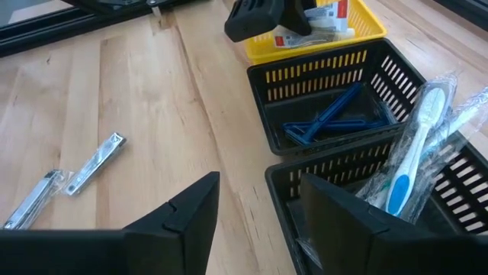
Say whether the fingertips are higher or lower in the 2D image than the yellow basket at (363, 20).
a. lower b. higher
a.
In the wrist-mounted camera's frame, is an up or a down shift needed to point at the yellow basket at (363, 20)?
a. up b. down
a.
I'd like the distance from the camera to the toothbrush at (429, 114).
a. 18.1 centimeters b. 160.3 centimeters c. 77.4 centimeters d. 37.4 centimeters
a.
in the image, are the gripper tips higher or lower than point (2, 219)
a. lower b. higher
b.
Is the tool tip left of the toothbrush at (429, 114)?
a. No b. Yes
b.
